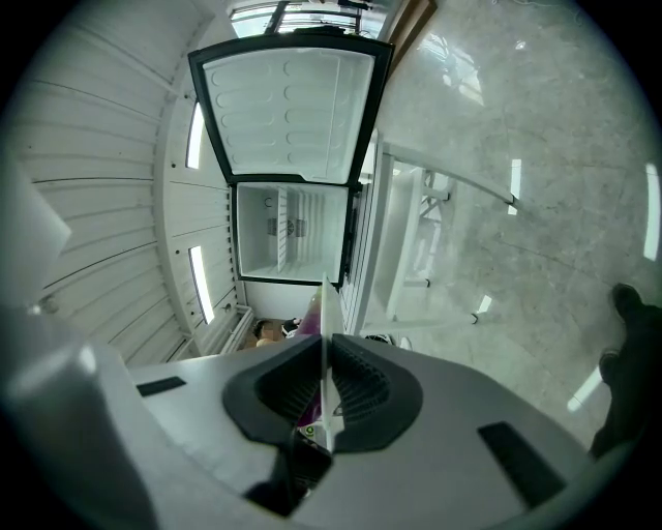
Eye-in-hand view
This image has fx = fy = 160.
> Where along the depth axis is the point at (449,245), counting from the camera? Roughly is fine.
980 millimetres
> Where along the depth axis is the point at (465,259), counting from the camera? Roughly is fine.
827 millimetres
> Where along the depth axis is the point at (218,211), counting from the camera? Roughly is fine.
2599 millimetres
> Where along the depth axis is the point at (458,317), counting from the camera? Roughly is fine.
729 millimetres
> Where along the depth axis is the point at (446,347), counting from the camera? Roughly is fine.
881 millimetres
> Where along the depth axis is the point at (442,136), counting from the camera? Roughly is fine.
876 millimetres
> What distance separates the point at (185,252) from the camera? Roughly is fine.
1832 millimetres
